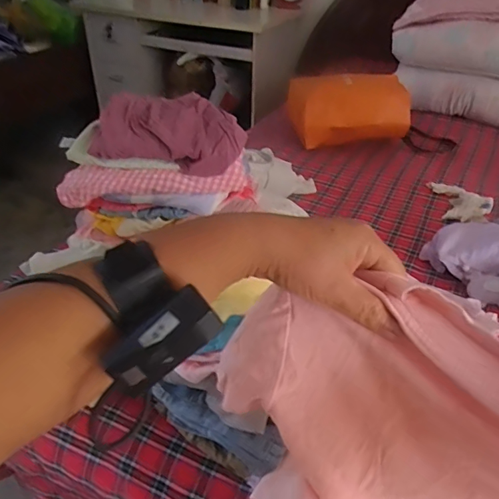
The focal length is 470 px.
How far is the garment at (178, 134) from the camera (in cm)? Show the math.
Opposite edges: (100, 114), (246, 142)
Real size ~ 24.6 cm
Apparent size = sqrt((246 - 100)**2 + (142 - 114)**2) = 149 px
Distance from the camera = focal length * real size / apparent size = 470 * 24.6 / 149 = 77.6 cm
